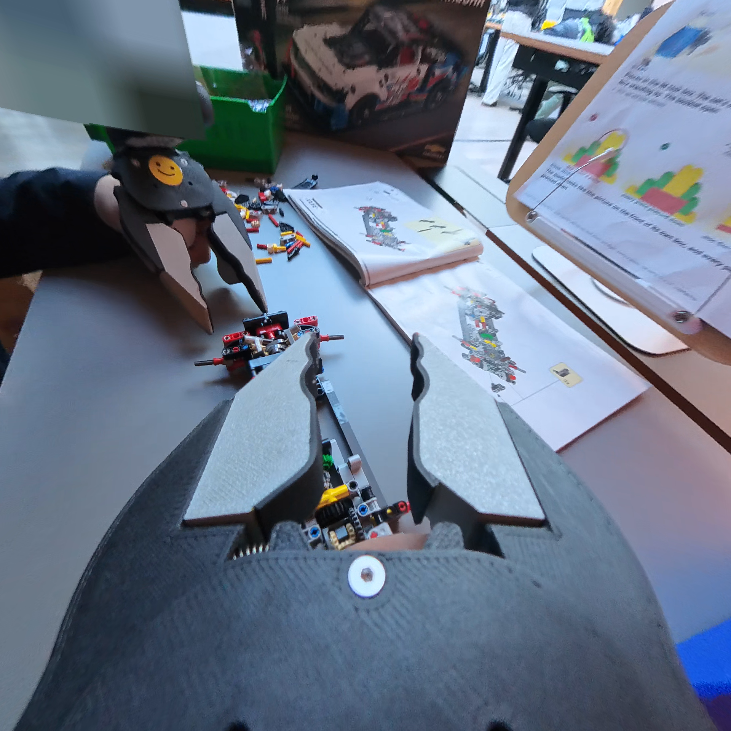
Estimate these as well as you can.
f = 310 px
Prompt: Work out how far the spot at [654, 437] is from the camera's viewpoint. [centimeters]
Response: 28.4 cm

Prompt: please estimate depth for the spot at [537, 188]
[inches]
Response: 15.3 in

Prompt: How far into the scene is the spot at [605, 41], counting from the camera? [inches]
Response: 105.4 in

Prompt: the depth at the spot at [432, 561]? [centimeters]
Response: 5.2 cm

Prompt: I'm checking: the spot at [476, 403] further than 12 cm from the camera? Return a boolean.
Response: false

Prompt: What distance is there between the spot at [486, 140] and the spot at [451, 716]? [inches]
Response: 165.2 in

